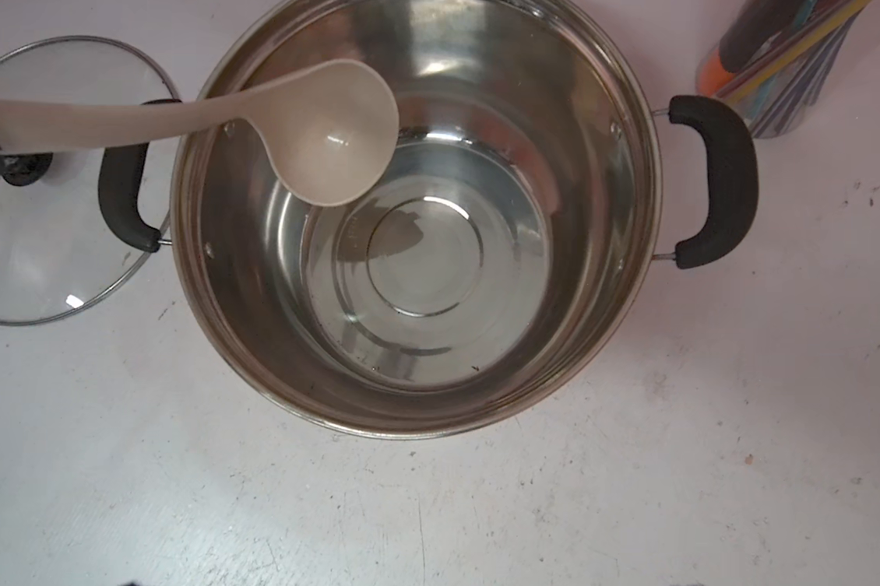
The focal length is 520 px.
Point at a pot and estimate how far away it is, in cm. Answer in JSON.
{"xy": [412, 310], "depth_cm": 39.2}
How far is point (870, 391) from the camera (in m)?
0.345
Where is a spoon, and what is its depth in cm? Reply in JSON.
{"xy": [324, 116], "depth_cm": 33.9}
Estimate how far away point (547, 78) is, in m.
0.325
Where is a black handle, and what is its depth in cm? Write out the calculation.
Pixel: (703, 113)
Edges: (711, 98), (718, 257)
Span in the image = √((718 - 711)² + (257 - 98)²) = 159 px
True span ≈ 7.6 cm
Distance from the camera = focal length × true span / span in the image = 520 × 7.6 / 159 = 24.9 cm
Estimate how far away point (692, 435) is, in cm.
35.0
